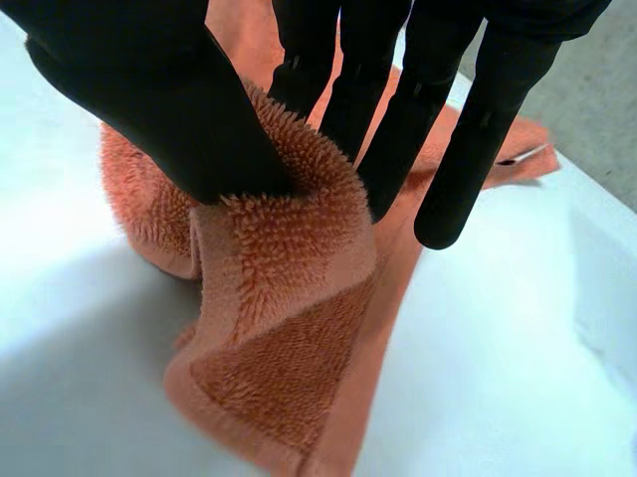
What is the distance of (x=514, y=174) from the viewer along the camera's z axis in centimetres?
35.7

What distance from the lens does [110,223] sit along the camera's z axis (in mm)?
156

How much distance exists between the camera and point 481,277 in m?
0.23

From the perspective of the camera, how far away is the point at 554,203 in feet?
1.21

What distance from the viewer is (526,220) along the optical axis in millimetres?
311

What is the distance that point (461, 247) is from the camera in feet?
0.79

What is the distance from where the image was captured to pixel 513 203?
323mm

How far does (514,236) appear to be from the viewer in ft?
0.92
